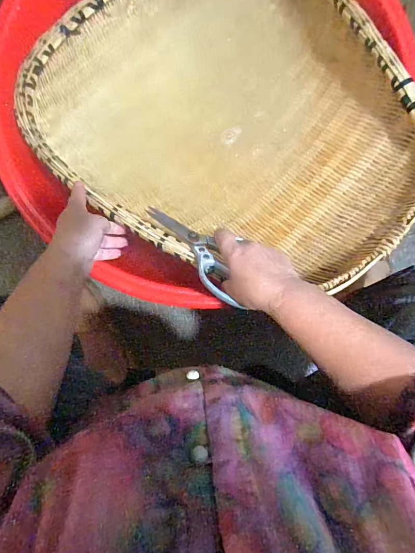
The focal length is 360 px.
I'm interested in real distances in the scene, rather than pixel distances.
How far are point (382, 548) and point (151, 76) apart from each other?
0.820 m

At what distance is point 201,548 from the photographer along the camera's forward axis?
0.177 metres

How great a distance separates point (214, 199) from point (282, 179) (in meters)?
0.131

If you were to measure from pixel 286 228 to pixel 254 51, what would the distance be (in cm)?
39.7

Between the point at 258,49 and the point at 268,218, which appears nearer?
the point at 268,218

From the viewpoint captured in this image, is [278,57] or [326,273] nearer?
[326,273]

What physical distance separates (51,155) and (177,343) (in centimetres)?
44.0

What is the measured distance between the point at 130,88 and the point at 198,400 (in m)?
0.688

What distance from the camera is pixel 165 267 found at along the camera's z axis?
56.2cm

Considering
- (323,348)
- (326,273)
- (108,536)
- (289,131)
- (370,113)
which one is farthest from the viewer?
(289,131)

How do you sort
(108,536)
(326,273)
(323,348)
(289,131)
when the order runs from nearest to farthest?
(108,536)
(323,348)
(326,273)
(289,131)

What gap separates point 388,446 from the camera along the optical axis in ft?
0.695

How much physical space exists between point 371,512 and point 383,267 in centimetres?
64.3

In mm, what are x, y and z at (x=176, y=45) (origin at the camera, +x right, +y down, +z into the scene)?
(-65, -490, 740)

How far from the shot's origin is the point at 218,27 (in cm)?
72.7

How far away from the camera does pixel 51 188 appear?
614 mm

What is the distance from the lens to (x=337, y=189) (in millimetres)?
610

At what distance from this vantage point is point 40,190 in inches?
23.09

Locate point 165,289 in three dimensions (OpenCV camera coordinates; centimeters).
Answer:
(-6.5, 1.9, 56.2)

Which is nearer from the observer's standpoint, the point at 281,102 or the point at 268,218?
the point at 268,218

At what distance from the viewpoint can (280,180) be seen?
2.188ft

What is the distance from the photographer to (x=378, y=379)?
318mm

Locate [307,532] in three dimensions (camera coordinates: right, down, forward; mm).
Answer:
(50, 126, 184)
